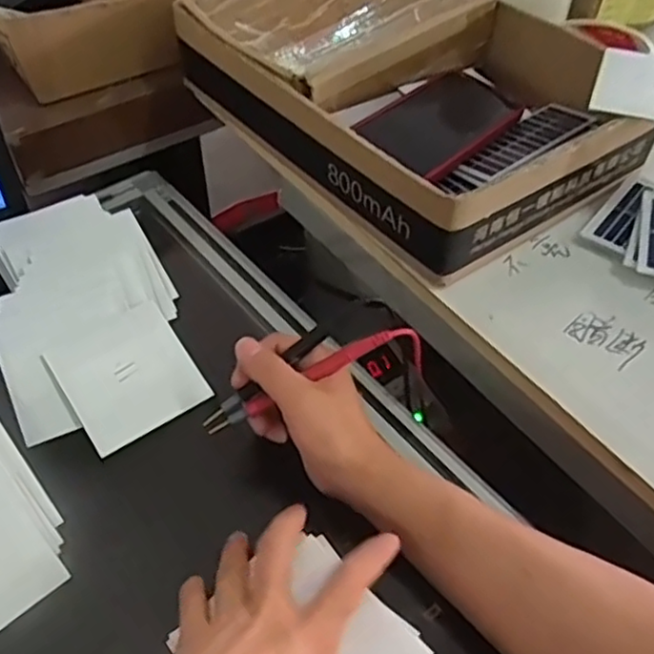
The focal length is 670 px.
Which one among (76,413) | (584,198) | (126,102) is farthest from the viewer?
(126,102)

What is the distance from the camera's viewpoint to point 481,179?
51.7 cm

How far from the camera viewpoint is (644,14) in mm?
684

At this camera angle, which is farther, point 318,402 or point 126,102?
point 126,102

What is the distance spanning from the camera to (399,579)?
1.399ft

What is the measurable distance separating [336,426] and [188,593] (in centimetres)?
12.3

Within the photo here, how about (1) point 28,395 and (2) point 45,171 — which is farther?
(2) point 45,171

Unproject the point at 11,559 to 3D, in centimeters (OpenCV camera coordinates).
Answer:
(-18.9, 13.9, 38.9)

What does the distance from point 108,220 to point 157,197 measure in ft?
0.32

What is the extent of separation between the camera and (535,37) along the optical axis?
0.59 meters

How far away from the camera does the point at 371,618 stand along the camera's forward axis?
1.144 feet

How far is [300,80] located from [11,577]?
1.309ft

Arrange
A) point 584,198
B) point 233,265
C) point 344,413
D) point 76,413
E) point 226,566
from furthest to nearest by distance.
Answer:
point 233,265, point 584,198, point 76,413, point 344,413, point 226,566

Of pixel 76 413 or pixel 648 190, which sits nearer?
pixel 76 413

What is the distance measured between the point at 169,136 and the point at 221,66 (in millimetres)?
135

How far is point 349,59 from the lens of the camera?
54.5 centimetres

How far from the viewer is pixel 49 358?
1.549 feet

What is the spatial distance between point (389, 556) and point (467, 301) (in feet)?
0.62

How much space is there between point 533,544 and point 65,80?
1.817ft

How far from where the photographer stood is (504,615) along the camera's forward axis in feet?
1.16

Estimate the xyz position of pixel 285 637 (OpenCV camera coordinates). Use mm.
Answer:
(-19, 138, 296)

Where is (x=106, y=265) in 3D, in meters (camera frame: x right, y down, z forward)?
(-0.173, -0.048, 0.520)

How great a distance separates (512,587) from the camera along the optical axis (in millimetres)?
352
